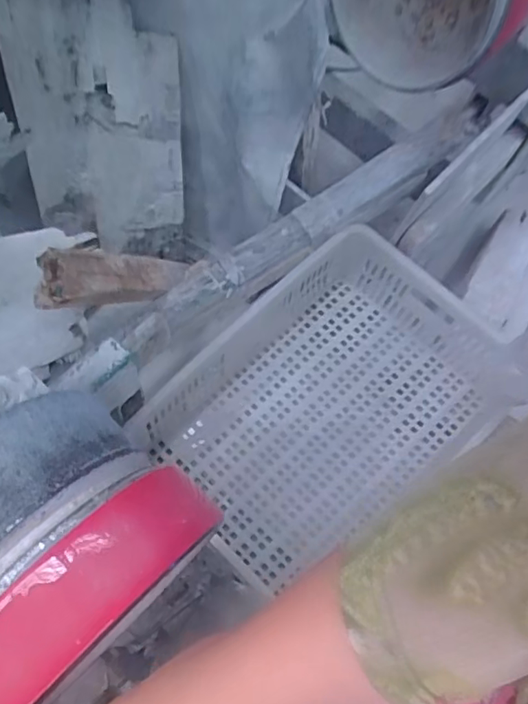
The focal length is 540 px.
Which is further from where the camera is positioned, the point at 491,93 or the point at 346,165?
the point at 346,165

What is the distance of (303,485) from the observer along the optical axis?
3.170 feet

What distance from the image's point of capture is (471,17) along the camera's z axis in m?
0.956

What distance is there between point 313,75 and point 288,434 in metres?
0.590

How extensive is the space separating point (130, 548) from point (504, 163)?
44.77 inches

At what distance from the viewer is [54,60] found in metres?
0.949

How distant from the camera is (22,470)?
38.1 centimetres

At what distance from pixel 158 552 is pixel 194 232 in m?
1.098

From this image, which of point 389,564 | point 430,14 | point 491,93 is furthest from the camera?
point 491,93

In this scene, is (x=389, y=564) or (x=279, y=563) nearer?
(x=389, y=564)

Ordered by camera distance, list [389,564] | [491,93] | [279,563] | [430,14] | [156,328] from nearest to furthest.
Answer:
[389,564], [156,328], [279,563], [430,14], [491,93]

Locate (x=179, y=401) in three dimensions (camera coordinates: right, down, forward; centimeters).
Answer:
(-15.4, 9.3, 97.1)

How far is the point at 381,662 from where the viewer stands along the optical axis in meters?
0.196

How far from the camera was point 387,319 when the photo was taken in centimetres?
113.5

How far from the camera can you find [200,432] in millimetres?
980

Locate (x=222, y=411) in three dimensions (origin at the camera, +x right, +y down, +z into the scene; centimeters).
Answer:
(-8.0, 11.6, 101.2)

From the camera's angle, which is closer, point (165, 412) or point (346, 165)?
point (165, 412)

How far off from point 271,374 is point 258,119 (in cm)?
43.9

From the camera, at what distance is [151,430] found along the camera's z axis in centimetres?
94.5

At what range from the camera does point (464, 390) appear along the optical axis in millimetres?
1086

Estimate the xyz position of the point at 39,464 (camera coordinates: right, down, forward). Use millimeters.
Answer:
(-172, 86, 391)

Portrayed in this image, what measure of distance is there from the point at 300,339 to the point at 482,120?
553mm

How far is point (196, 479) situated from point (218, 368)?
0.700 feet
